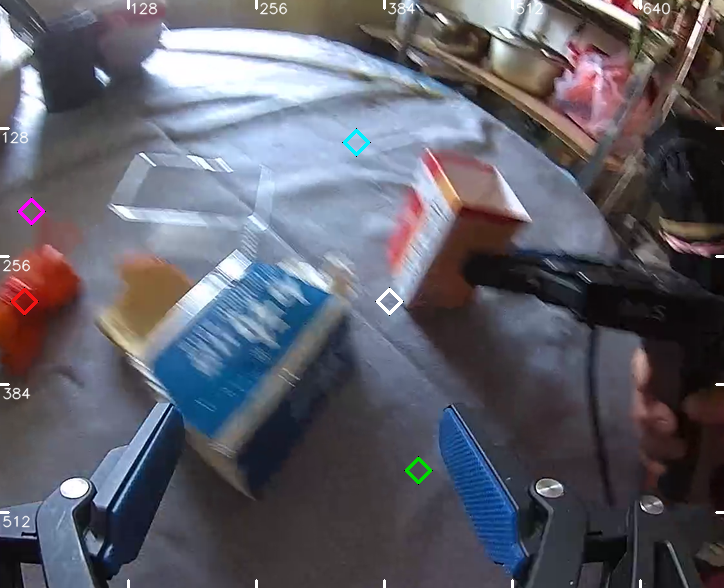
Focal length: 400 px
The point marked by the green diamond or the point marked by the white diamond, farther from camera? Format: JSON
{"estimate": "point marked by the white diamond"}
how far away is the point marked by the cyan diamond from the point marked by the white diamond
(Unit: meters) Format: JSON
{"estimate_m": 0.189}
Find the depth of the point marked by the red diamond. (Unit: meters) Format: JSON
{"estimate_m": 0.145}
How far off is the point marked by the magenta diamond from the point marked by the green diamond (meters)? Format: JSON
{"estimate_m": 0.304}
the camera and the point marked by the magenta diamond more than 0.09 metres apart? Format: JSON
{"estimate": true}
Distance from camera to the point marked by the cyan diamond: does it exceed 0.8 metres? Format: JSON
{"estimate": false}
